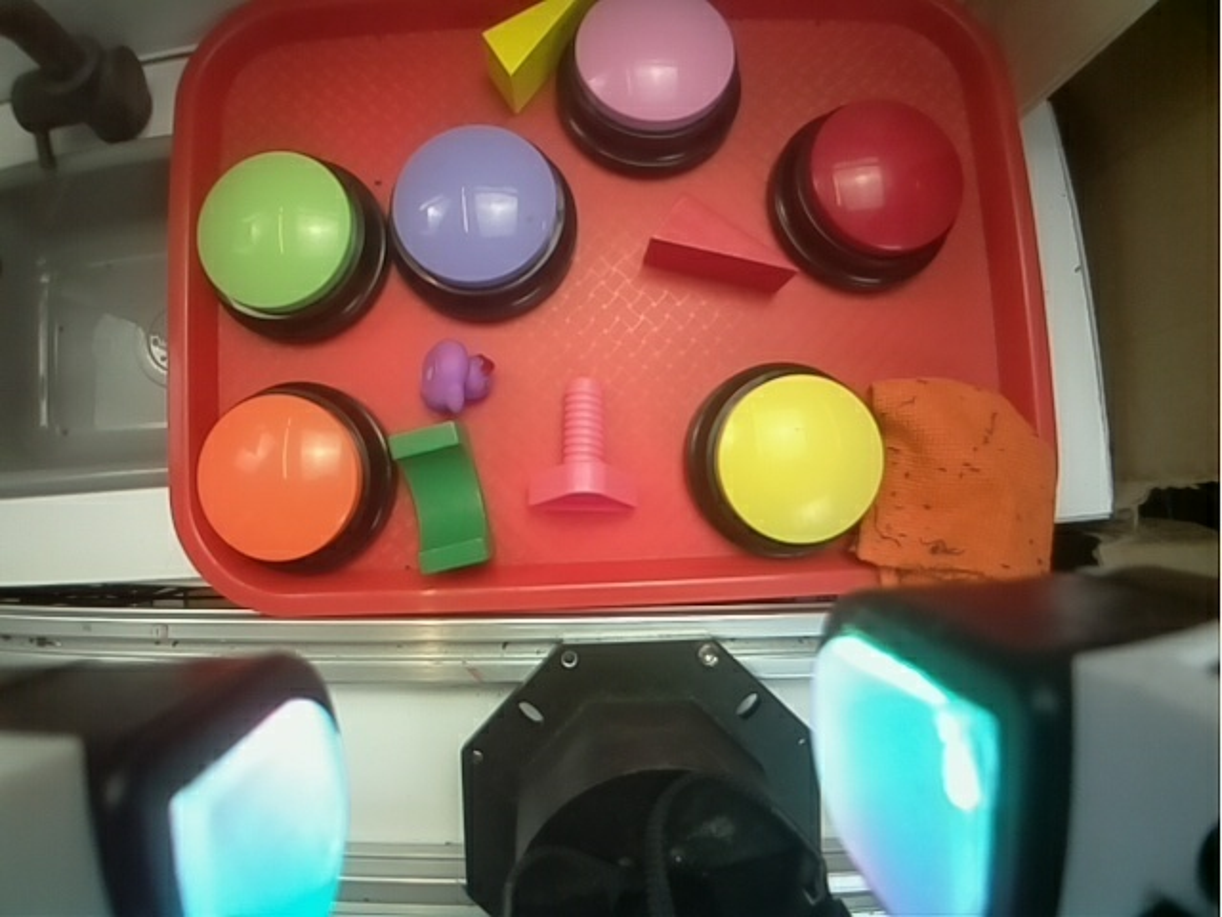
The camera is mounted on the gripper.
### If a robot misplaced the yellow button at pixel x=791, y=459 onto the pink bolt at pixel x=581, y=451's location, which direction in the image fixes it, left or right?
Right.

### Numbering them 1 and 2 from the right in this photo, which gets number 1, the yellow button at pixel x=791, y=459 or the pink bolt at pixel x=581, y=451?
The yellow button.

